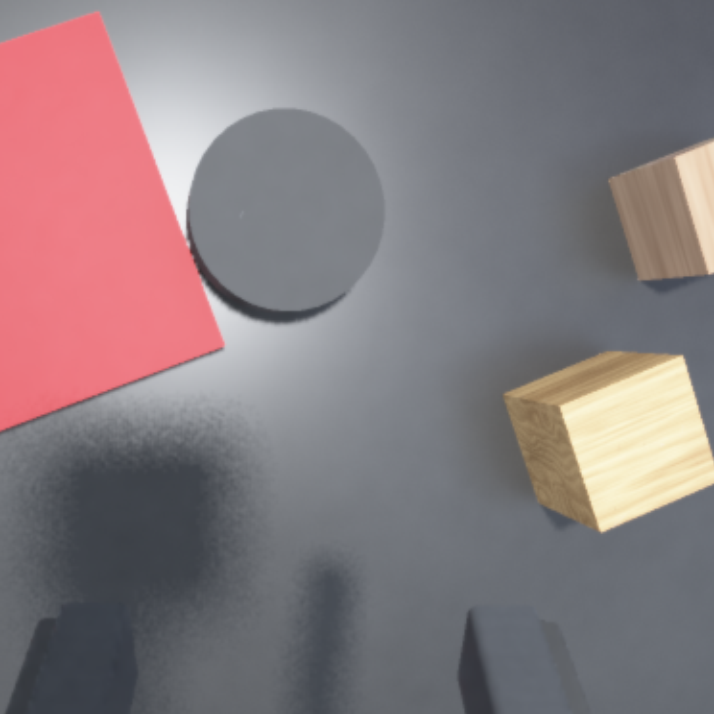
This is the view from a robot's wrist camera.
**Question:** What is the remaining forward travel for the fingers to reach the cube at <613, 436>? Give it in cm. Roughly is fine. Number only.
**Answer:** 11

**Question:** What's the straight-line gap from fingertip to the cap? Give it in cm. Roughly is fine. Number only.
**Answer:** 13

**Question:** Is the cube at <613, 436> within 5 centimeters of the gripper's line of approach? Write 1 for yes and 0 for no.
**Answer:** 0

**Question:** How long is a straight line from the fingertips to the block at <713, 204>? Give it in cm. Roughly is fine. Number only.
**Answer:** 18

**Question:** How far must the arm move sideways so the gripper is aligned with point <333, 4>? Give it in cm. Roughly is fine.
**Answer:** 1 to the right

